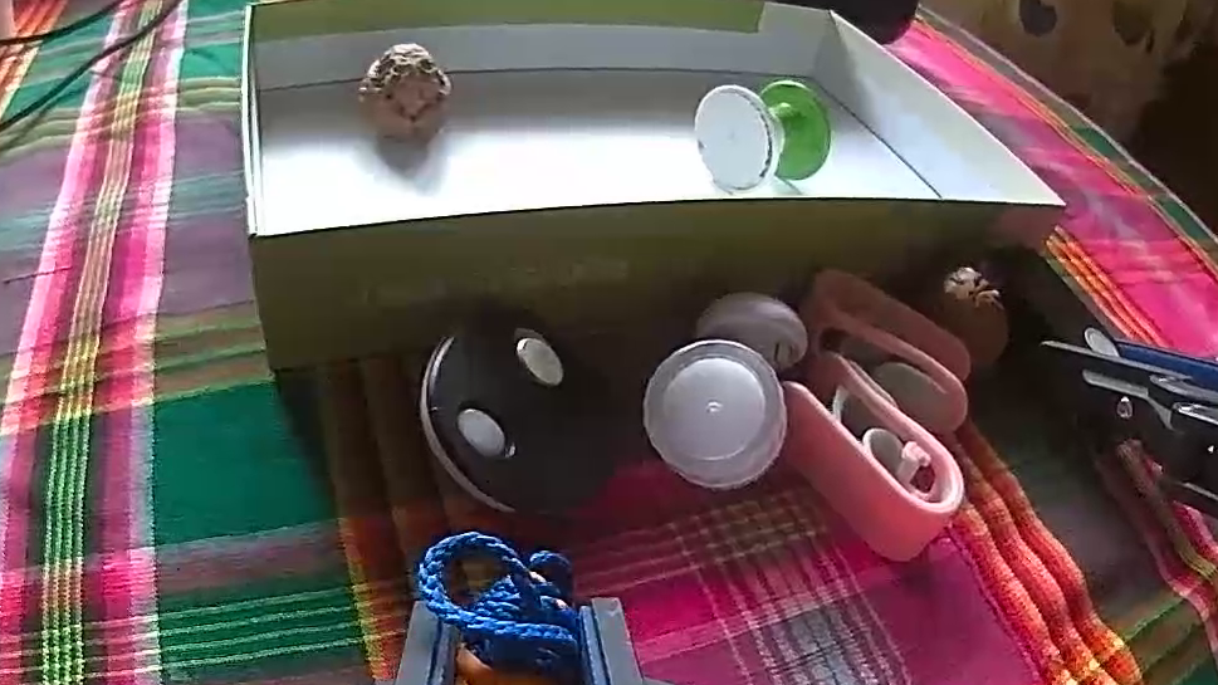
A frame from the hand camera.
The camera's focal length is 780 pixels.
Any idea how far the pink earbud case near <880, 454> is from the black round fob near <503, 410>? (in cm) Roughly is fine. 8cm
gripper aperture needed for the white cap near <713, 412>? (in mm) 28mm
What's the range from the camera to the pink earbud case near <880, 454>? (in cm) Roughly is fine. 15cm
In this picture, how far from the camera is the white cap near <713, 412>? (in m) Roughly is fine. 0.14m
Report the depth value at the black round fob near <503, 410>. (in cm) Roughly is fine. 14cm
